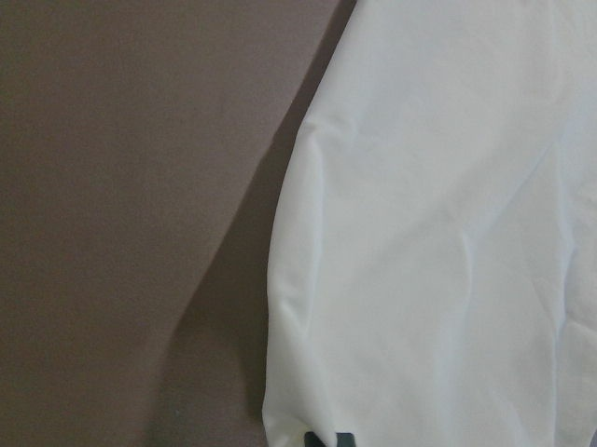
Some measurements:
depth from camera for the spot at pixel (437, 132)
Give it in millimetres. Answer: Looking through the camera, the spot at pixel (437, 132) is about 253 millimetres away.
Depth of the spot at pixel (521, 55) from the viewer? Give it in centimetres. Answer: Measured from the camera, the spot at pixel (521, 55) is 30.1 centimetres away.
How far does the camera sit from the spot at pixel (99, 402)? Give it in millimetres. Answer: The spot at pixel (99, 402) appears at a camera distance of 156 millimetres.
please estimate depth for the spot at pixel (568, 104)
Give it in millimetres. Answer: Measured from the camera, the spot at pixel (568, 104) is 326 millimetres away.
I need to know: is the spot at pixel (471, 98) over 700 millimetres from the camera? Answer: nope
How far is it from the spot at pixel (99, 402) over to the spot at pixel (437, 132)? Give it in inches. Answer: A straight line from the spot at pixel (99, 402) to the spot at pixel (437, 132) would be 8.5 inches long.
